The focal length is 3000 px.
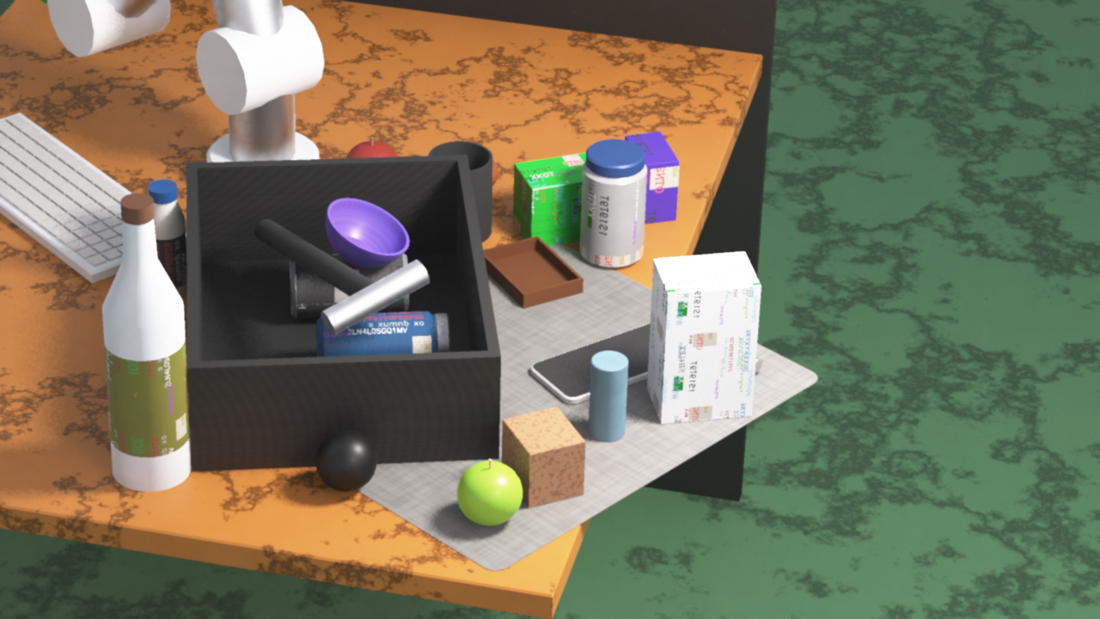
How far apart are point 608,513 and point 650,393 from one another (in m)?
0.997

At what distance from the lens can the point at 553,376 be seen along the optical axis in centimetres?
306.6

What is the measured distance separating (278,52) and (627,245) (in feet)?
1.444

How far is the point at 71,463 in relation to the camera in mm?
2931

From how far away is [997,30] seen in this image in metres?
5.288

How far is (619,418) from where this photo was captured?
2.972 metres

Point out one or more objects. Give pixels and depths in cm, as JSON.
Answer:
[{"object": "bottle", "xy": [169, 232], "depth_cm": 314.3}]

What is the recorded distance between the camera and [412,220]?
325.0cm

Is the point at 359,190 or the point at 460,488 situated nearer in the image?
the point at 460,488

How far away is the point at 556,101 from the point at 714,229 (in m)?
0.361

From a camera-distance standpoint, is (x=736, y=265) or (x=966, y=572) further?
(x=966, y=572)

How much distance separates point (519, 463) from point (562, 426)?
55mm

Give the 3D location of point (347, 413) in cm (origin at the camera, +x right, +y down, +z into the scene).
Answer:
(-19.6, 10.1, 290.6)

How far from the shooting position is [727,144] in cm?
351.3

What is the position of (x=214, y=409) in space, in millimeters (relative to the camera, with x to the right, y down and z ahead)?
(-323, 96, 2888)

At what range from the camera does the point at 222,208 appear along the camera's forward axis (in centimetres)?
321.7

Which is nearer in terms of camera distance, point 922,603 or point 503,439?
point 503,439

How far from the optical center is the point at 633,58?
3.690m
